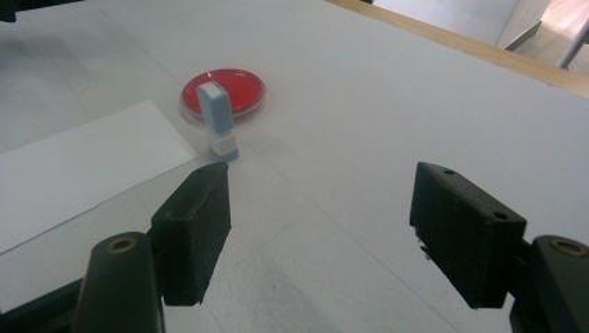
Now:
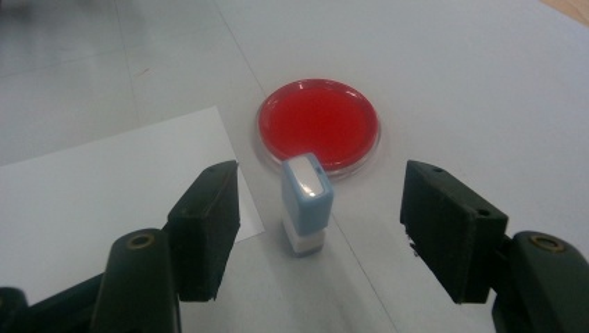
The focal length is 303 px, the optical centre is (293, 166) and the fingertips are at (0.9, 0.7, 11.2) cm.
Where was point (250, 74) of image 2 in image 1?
[171, 77]
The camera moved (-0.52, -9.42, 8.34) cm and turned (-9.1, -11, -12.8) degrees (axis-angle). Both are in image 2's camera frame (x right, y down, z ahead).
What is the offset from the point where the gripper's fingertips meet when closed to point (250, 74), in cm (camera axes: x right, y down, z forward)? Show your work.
Same point in image 1: (171, 77)
Lens distortion: small
With the camera's turn undone = (171, 77) rotated by (9.1, 11, 12.8) degrees = (256, 9)
Shift in y = 9 − 74 = -65 px
Pixels from centre = 9 − 166 = -157 px
Depth = (focal length × move down − pixels from centre × move ahead) / shift = (303 × (-9.42) − (-157) × 8.34) / (-65) = (-2854.26 − (-1309.38)) / (-65) = -1544.88 / (-65) = 23.8 cm
Right of the camera = (x − centre x) × depth / focal length = (250 − 293) × 23.8 / 303 = -3.4 cm
Down from the camera = (y − centre y) × depth / focal length = (74 − 166) × 23.8 / 303 = -7.2 cm
From the fingertips = (right, down, depth) − fingertips = (-3.4, -7.2, 23.8) − (0.9, 0.7, 11.2) = (-4.3, -7.9, 12.6) cm
Would the fingertips close on that exact spot? no
